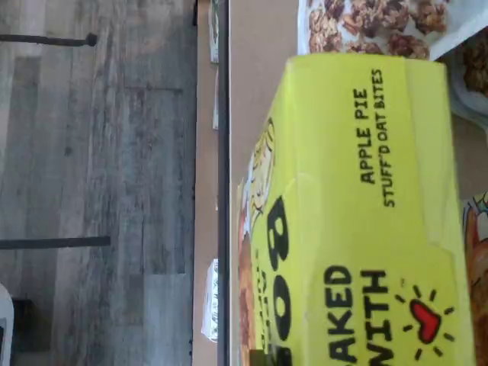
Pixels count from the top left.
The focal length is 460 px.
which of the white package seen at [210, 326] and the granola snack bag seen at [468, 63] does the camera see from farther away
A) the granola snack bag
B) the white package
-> B
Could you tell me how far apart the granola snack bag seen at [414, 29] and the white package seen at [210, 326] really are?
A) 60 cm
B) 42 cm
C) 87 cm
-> A
